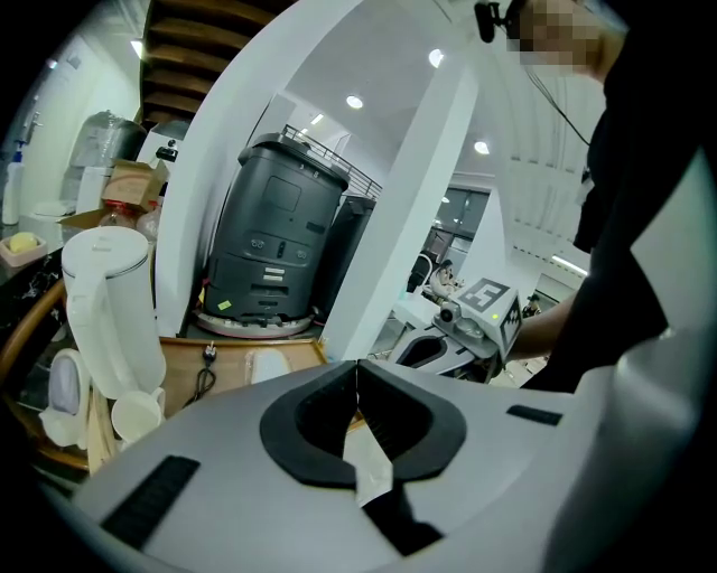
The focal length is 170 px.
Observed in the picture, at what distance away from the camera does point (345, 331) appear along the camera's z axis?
87.2 cm

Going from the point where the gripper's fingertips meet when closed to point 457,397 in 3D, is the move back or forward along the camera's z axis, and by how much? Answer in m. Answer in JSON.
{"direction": "back", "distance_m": 0.061}

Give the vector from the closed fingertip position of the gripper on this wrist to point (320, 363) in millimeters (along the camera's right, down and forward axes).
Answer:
(-111, 180, 343)

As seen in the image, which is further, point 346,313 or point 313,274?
point 313,274

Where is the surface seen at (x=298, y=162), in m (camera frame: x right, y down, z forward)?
(-0.262, -0.541, 0.648)

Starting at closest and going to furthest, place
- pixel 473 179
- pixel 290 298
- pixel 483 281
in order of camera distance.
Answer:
pixel 483 281 < pixel 290 298 < pixel 473 179

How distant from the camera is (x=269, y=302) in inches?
33.11

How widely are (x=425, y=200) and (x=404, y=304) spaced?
576mm

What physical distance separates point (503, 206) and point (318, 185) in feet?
10.79

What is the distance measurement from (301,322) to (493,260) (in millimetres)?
5591

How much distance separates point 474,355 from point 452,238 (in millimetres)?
6461

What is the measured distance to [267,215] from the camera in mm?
672

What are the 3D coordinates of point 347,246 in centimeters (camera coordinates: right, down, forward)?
(-6.2, -25.0, 117.0)

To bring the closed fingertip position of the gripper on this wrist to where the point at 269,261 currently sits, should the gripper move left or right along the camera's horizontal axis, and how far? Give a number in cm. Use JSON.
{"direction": "left", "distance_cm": 42.9}

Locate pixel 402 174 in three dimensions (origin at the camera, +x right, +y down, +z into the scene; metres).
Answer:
(0.230, -0.543, 0.745)

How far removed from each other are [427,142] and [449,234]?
5.85 metres

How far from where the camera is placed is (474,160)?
3.69 m

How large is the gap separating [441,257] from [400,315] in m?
5.64

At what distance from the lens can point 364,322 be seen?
83.2cm

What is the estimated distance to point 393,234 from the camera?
0.74m

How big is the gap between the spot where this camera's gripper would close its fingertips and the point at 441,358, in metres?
0.11

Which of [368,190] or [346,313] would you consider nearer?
[346,313]

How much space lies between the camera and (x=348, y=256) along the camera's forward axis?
3.855 feet

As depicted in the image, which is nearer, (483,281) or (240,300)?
(483,281)

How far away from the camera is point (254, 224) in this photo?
657 millimetres

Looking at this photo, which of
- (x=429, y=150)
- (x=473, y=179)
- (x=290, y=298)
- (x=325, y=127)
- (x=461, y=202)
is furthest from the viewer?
(x=461, y=202)

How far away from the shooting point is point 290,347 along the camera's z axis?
458 millimetres
